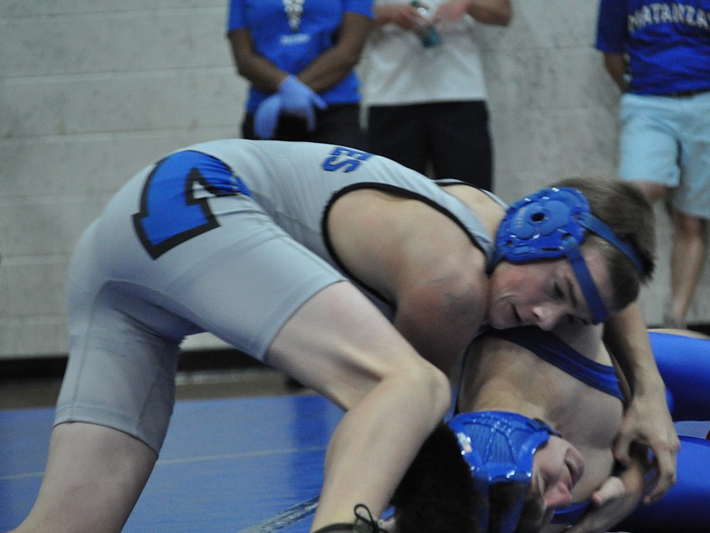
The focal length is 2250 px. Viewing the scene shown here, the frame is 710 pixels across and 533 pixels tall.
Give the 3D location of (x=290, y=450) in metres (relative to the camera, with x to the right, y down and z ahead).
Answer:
(-0.20, 0.57, 6.96)

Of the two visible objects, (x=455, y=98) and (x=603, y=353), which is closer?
(x=603, y=353)

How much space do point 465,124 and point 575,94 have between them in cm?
149

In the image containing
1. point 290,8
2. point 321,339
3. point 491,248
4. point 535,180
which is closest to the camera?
point 321,339

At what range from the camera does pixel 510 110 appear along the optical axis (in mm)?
11974

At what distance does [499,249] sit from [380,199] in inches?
11.1

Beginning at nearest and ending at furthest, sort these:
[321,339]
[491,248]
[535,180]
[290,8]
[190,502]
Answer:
1. [321,339]
2. [491,248]
3. [190,502]
4. [290,8]
5. [535,180]

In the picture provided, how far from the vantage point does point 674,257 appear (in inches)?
441

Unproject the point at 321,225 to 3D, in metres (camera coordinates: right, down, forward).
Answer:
(-0.06, -0.07, 4.13)

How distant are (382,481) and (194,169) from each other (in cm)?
98

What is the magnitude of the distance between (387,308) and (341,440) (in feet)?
2.58

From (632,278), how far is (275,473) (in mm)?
2321

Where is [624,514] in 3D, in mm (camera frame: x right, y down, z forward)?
(517, 477, 4321)

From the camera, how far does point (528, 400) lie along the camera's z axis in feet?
14.0

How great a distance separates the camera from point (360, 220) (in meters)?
4.01

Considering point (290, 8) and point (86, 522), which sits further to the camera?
point (290, 8)

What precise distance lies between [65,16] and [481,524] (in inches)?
354

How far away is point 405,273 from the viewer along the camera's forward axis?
151 inches

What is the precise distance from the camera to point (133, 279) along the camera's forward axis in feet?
13.3

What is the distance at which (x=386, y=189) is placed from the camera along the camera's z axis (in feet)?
13.4

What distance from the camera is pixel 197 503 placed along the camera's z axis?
562 cm

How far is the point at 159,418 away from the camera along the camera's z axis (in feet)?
14.6
